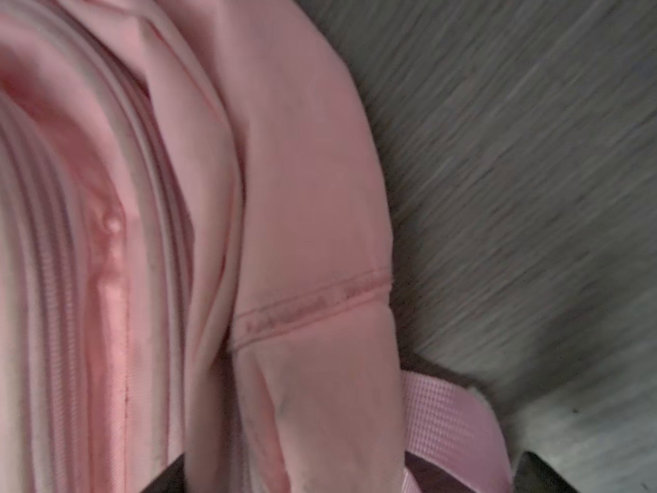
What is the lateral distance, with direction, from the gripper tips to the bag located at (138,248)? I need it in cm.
Left: 6 cm

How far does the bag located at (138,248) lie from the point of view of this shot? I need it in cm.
Approx. 10 cm

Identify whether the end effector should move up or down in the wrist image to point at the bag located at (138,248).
Up

